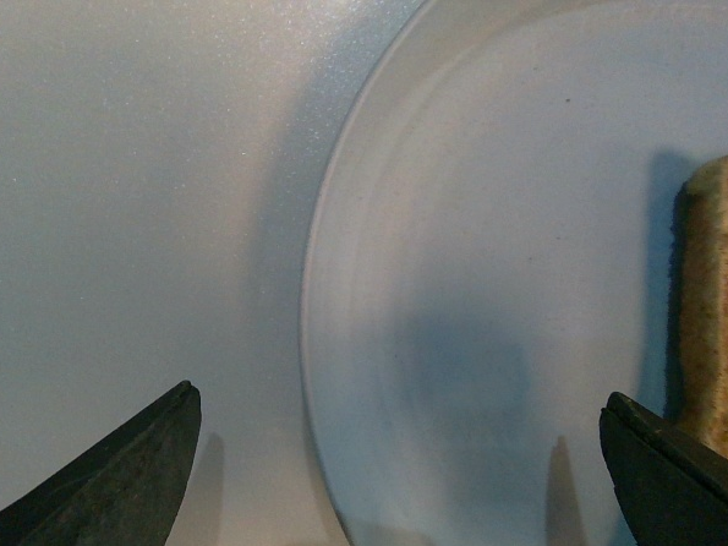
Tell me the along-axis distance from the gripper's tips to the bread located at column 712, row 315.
0.020m.
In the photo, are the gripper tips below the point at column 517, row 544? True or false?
False.
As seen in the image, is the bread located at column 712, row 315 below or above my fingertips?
Above.
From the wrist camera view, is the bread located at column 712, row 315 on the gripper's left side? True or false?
False.
